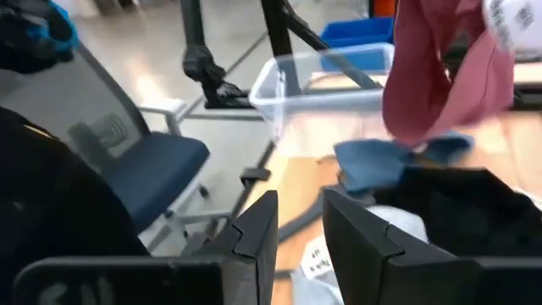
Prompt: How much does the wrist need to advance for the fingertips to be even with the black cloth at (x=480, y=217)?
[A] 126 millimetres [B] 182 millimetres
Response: B

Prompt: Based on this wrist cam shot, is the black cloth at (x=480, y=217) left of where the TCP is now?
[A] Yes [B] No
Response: B

